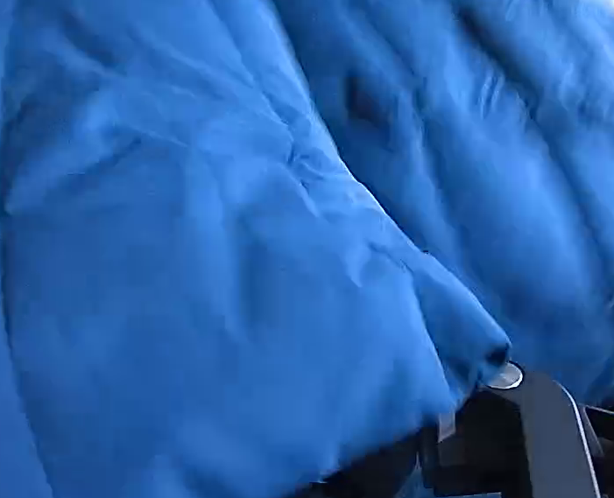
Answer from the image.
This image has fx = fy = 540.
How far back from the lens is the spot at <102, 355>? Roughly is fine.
Roughly 9 centimeters from the viewpoint.
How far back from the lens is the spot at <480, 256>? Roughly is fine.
Roughly 16 centimeters from the viewpoint.
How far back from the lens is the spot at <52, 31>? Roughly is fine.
Roughly 17 centimeters from the viewpoint.
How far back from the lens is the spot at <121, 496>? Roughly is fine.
Roughly 8 centimeters from the viewpoint.
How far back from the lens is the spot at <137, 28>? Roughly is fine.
Roughly 17 centimeters from the viewpoint.
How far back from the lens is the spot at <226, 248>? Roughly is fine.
Roughly 11 centimeters from the viewpoint.
